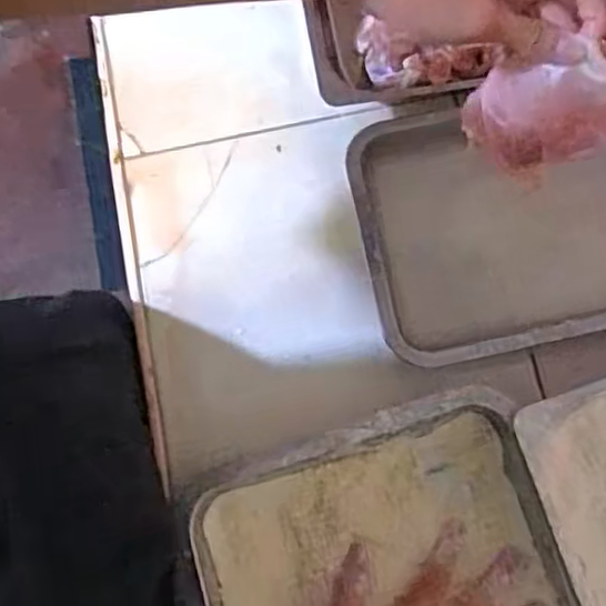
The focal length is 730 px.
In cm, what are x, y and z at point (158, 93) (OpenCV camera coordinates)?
(-12.8, -18.9, 66.3)

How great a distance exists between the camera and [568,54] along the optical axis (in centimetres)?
40.8

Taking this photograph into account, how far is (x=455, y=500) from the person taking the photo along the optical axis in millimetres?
546

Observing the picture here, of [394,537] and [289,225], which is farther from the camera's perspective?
[289,225]

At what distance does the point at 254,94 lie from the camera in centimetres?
65.4

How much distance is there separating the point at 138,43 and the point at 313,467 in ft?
1.37

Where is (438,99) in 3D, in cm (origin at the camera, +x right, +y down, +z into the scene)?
(11.4, -17.1, 59.2)

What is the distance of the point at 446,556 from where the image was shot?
0.53m

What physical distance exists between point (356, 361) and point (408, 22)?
0.28 metres

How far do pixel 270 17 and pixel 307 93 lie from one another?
0.303 ft

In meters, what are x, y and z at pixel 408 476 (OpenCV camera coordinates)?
(0.082, 0.130, 0.556)

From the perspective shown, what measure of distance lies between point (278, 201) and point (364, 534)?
27.9 cm

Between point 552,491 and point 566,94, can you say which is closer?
point 566,94

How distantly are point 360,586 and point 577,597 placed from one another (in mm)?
145

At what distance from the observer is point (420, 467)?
55.8cm

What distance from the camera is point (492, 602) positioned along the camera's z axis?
50.8 centimetres

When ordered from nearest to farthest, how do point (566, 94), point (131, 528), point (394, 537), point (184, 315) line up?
point (566, 94), point (131, 528), point (394, 537), point (184, 315)

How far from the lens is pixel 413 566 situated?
1.742 feet

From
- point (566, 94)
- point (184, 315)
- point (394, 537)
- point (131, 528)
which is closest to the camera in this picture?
point (566, 94)

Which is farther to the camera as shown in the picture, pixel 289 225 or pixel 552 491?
pixel 289 225

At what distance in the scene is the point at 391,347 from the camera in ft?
1.85

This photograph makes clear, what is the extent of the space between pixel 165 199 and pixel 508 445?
350 millimetres

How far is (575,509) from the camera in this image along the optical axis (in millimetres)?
498
